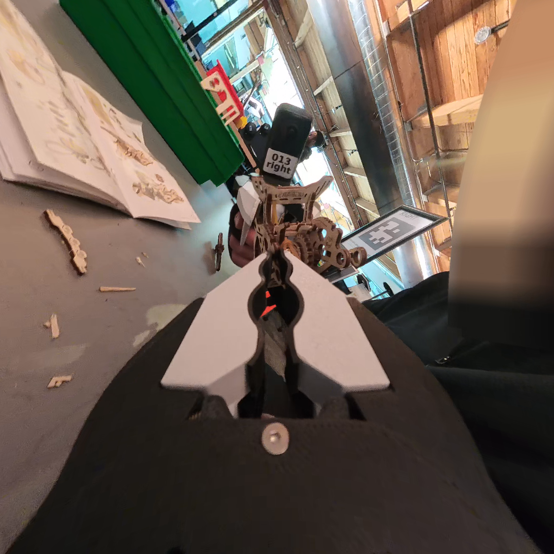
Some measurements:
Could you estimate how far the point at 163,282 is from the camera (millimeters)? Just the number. 204
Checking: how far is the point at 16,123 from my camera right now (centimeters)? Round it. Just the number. 14
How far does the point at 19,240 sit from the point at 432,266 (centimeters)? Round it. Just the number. 539
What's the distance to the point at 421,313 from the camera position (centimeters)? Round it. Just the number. 34
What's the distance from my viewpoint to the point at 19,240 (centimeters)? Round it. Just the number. 12
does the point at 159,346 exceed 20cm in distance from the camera nope
